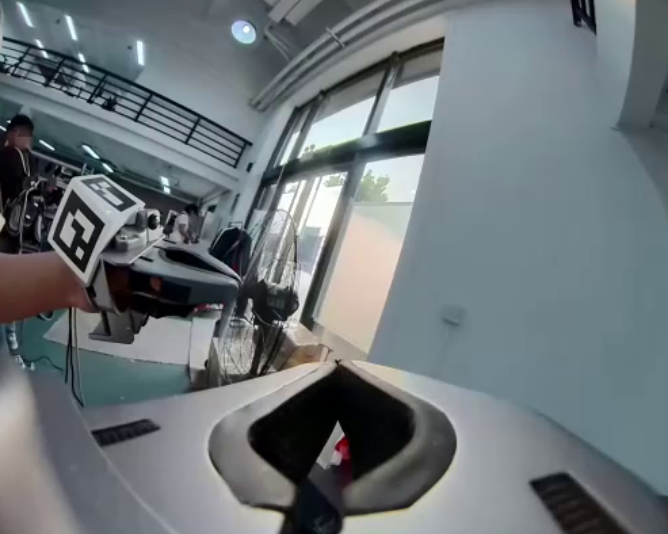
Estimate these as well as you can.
Let me know the depth of point column 392, row 83. Give it in cm. -> roughly 207 cm
Out of point column 186, row 187 and point column 231, row 206, which is closer in? -> point column 231, row 206
At what distance from the camera does point column 277, row 161 appear, in cm? -> roughly 381 cm
In this image, which is closer: point column 483, row 134 or point column 286, row 100? -> point column 483, row 134
Distance, point column 220, row 370 to point column 286, row 100, in cm? -> roughly 512 cm
what's the real distance point column 277, row 161 to point column 483, row 134
Give it in cm. -> roughly 379 cm
